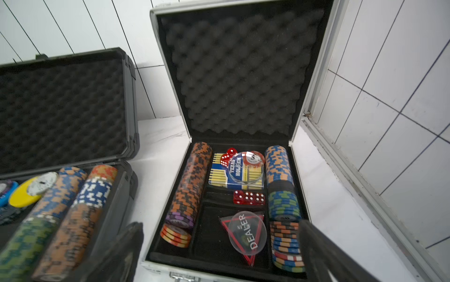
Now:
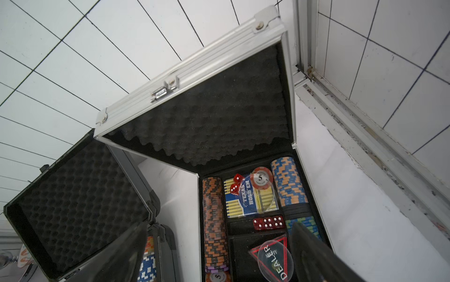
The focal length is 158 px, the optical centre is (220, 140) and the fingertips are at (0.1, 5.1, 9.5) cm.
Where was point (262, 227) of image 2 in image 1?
[242, 198]
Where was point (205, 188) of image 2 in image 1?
[196, 148]
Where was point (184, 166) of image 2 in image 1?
[186, 120]
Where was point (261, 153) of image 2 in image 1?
[259, 139]
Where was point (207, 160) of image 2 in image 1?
[208, 127]
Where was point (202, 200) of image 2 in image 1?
[188, 158]
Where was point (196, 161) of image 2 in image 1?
[197, 122]
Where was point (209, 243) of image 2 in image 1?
[183, 191]
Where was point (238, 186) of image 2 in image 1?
[229, 156]
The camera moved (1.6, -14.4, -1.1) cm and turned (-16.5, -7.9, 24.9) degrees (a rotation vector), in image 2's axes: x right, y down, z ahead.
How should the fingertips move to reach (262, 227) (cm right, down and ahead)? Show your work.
Match in image 1: (242, 198)
Lens distortion: small
Without the rotation = (242, 198) rotated by (16.5, 7.9, -24.9) degrees = (275, 134)
Parallax in y = 134 − 227 = -93 px
Pixels from centre = 134 − 140 = -6 px
Depth = (focal length × move down − pixels from centre × move ahead) ÷ parallax = (158 × (-14.4) − (-6) × (-1.1)) ÷ (-93) = (-2275.2 − 6.6) ÷ (-93) = -2281.8 ÷ (-93) = 24.5 cm
Right of the camera ≈ 6.6 cm
Down from the camera ≈ 12.5 cm
From the fingertips = (right, down, depth) − fingertips = (6.6, 12.5, 24.5) − (0.1, 5.1, 9.5) = (6.5, 7.4, 15.0) cm
Between the fingers? no
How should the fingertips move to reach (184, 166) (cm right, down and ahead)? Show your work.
Match in image 1: (186, 120)
Lens distortion: small
Without the rotation = (186, 120) rotated by (16.5, 7.9, -24.9) degrees = (191, 86)
Parallax in y = 86 − 166 = -80 px
Pixels from centre = 86 − 140 = -54 px
Depth = (focal length × move down − pixels from centre × move ahead) ÷ parallax = (158 × (-14.4) − (-54) × (-1.1)) ÷ (-80) = (-2275.2 − 59.4) ÷ (-80) = -2334.6 ÷ (-80) = 29.2 cm
Right of the camera ≈ -6.6 cm
Down from the camera ≈ 4.4 cm
From the fingertips = (right, down, depth) − fingertips = (-6.6, 4.4, 29.2) − (0.1, 5.1, 9.5) = (-6.7, -0.7, 19.7) cm
Between the fingers? no
